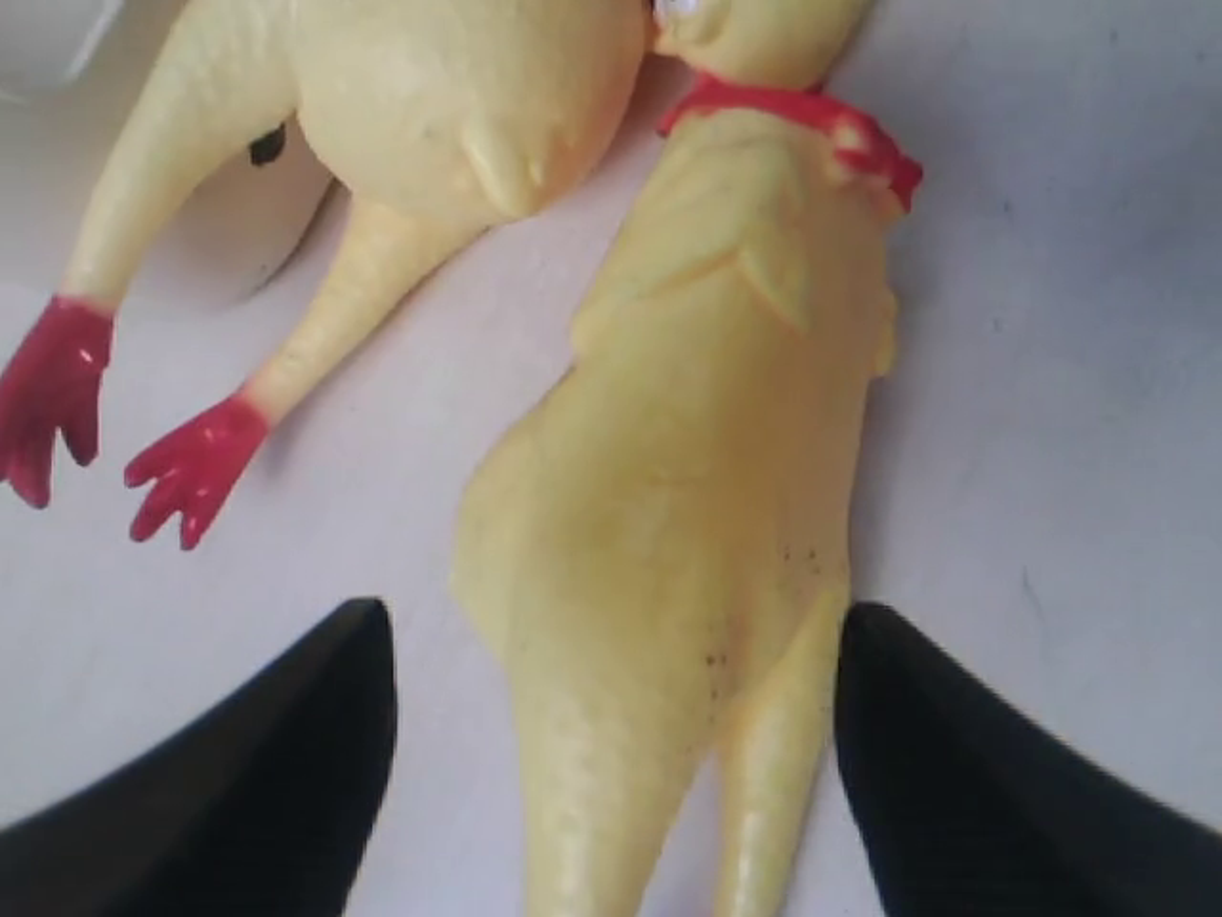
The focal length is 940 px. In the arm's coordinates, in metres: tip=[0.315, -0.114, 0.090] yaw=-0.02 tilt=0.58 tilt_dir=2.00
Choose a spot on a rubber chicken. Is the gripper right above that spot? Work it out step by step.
Rubber chicken: at (652, 572)
Going straight down, the gripper lands at: (662, 650)
Gap right in the picture: about -0.001 m
Gap up in the picture: about 0.012 m
Picture right, in the arm's axes = (cos(yaw), sin(yaw)) = (cos(-0.02), sin(-0.02)) = (1.000, -0.020)
Picture up, in the arm's axes = (-sin(yaw), cos(yaw)) = (0.020, 1.000)
Move = gap right * picture right + gap up * picture up = -0.001 * (1.000, -0.020) + 0.012 * (0.020, 1.000) = (-0.001, 0.012) m
New position = tip + move = (0.315, -0.114) + (-0.001, 0.012) = (0.314, -0.102) m
Length of the move = sqrt((-0.001)^2 + 0.012^2) = 0.012 m
Lined up (within 0.02 m)? 0.012 < 0.02, so yes
